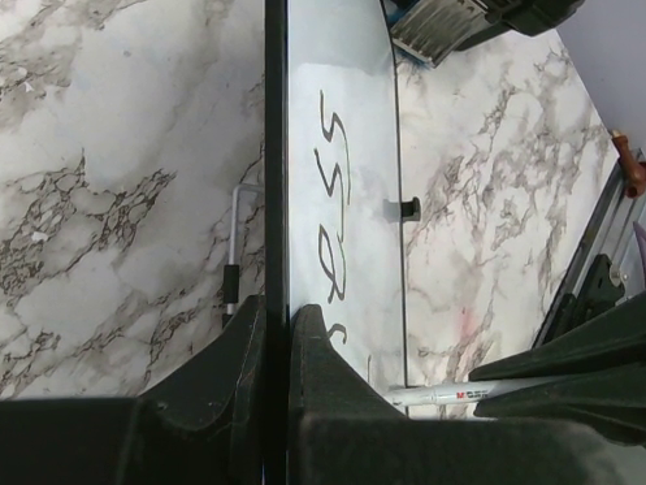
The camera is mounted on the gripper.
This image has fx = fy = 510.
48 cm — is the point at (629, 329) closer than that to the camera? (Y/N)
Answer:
Y.
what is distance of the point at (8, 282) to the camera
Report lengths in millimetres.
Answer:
It's roughly 264 mm from the lens.
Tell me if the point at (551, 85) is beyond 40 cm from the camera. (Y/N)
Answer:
Y.
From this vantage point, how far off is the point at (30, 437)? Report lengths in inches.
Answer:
Estimated at 1.3 in.
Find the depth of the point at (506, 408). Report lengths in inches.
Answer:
9.5 in or so.
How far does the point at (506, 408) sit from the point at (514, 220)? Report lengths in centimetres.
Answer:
Just about 35.8 cm.
